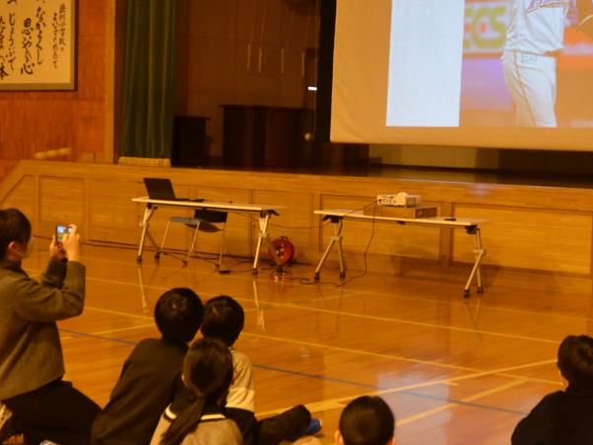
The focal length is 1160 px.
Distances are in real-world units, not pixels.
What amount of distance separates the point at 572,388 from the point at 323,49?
1032cm

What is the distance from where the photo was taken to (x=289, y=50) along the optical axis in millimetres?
18262

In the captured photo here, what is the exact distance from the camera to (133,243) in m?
13.2

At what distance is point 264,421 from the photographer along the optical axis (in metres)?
5.06

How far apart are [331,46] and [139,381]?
10.3 meters

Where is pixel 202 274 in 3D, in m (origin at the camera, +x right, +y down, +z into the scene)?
(-0.87, 0.49, 10.91)

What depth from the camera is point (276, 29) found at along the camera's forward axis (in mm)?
17985

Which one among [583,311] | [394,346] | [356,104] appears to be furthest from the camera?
[356,104]

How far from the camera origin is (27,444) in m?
4.99

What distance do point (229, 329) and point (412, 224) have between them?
23.0ft

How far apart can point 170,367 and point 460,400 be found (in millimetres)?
2350

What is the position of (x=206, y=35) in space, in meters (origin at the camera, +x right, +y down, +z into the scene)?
(-1.29, -2.69, 16.90)

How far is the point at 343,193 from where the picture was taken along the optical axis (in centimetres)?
1156

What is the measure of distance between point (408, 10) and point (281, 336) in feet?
20.3

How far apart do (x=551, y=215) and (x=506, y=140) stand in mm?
2031

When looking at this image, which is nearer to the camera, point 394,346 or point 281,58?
point 394,346

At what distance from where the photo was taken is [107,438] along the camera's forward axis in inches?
162

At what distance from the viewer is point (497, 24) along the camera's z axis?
12133 millimetres

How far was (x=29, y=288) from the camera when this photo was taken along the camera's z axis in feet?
15.3

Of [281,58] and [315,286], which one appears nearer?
[315,286]

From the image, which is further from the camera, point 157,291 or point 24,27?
point 24,27

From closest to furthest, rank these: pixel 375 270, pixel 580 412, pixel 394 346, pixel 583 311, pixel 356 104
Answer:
1. pixel 580 412
2. pixel 394 346
3. pixel 583 311
4. pixel 375 270
5. pixel 356 104

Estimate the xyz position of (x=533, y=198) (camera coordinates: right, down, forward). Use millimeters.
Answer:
(2105, -216, 10242)
